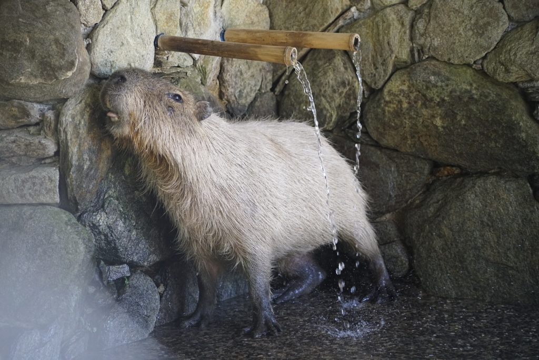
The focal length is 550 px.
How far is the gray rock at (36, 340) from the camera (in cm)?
275.6
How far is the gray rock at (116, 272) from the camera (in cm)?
336.3
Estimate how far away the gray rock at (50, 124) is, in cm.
303.9
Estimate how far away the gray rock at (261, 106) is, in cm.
443.8
